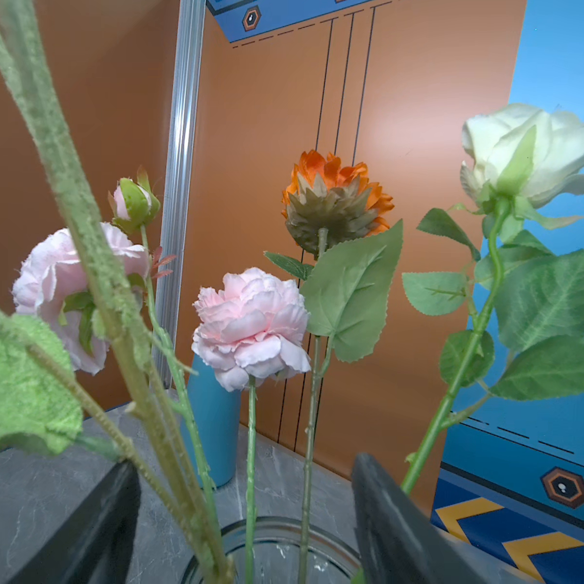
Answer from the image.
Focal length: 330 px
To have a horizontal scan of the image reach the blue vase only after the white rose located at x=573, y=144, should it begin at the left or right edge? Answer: right
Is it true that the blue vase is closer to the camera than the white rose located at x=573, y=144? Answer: no
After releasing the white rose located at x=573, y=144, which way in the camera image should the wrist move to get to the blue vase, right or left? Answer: left
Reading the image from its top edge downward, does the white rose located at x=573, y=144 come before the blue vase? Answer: yes
